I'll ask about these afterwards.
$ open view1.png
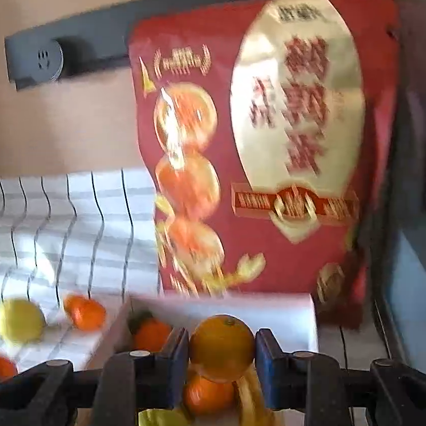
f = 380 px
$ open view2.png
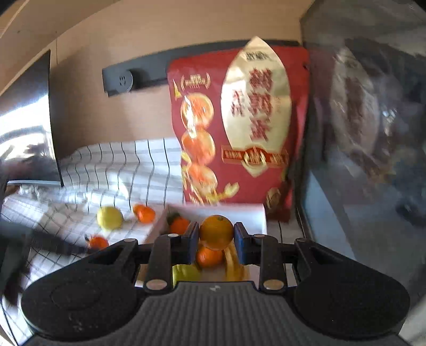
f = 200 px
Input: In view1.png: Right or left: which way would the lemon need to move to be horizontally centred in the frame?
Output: right
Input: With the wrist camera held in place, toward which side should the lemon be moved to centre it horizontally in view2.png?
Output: right
